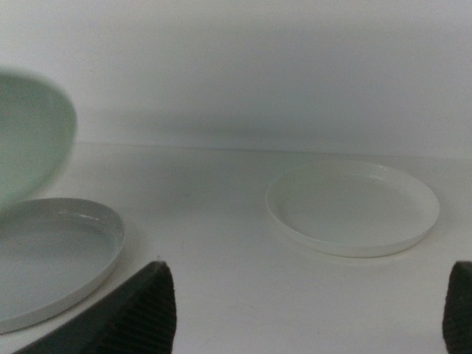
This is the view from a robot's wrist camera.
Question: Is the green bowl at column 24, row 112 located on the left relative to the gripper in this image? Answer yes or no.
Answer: yes

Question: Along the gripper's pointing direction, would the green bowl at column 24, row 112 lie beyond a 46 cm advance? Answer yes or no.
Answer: no

